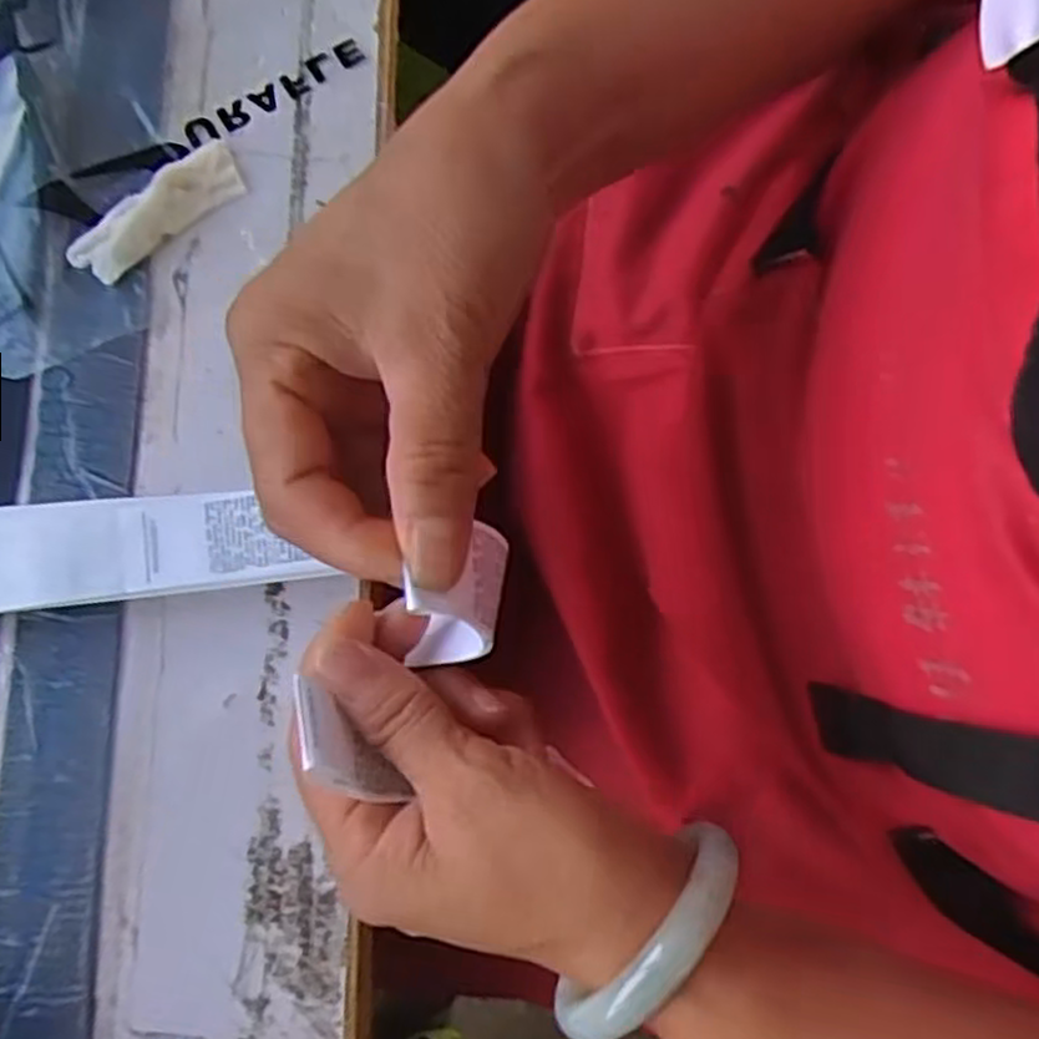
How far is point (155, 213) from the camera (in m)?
0.356
